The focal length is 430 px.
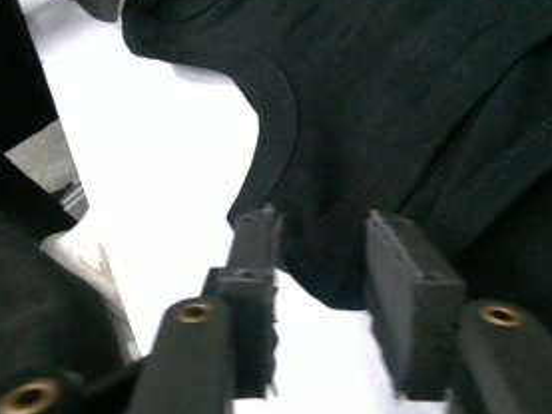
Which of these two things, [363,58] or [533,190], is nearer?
[533,190]

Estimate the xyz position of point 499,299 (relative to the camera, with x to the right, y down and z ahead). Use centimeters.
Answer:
(5.4, 2.2, 10.3)

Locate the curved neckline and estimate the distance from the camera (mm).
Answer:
(279, 100), 178 mm

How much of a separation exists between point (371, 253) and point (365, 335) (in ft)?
0.154

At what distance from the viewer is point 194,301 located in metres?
0.071

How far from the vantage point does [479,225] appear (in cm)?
10.7

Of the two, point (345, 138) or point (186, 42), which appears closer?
point (345, 138)

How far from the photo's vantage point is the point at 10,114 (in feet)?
3.707

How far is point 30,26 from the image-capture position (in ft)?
1.189

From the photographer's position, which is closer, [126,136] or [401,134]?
[401,134]

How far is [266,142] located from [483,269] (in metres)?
0.094

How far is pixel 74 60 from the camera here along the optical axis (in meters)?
0.301

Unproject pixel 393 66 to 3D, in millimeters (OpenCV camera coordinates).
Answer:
(44, -53, 163)

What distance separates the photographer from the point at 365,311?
13.0 cm

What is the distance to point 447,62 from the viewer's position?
0.484 feet

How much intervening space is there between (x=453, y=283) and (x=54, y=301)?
27.8cm

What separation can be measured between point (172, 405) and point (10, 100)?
1.274 metres

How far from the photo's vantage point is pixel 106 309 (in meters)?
0.297
